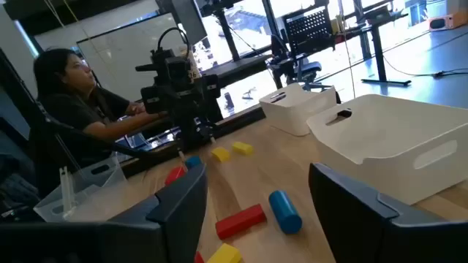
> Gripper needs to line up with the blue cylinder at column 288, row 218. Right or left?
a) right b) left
a)
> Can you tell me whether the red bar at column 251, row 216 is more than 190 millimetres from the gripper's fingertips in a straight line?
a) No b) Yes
b)
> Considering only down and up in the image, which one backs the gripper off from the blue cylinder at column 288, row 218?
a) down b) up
b)
